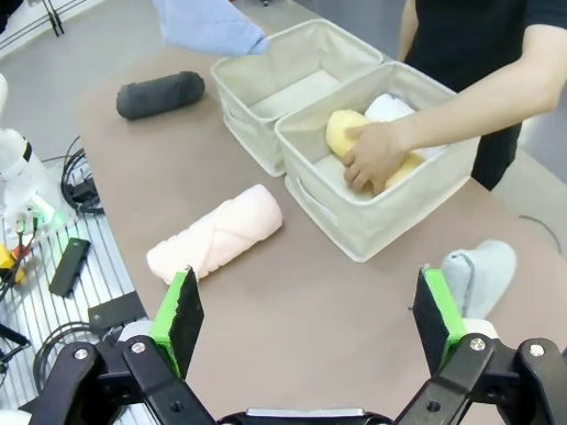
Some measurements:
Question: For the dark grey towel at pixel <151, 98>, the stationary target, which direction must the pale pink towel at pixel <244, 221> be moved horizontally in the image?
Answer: Left

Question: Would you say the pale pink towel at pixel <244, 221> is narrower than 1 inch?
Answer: No

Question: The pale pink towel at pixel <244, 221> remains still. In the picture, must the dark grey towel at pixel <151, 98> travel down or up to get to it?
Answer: Down

